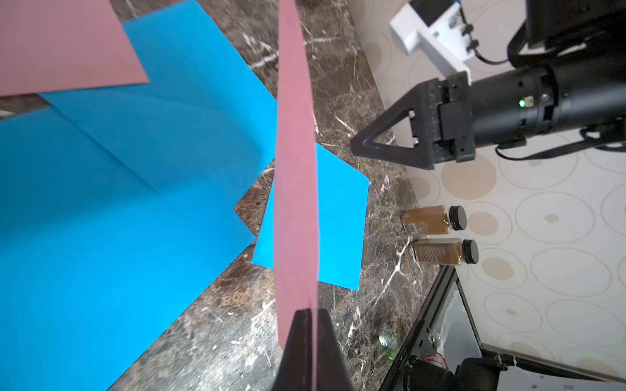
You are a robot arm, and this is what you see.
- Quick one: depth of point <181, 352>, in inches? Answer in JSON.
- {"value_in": 7.8}
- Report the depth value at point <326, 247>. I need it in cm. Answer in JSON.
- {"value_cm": 32.3}
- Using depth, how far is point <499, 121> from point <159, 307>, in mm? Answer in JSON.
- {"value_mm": 316}
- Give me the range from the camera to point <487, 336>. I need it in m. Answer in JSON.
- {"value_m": 0.591}
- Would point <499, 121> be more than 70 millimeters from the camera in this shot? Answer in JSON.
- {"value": true}
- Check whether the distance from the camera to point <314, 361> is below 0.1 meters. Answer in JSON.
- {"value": true}
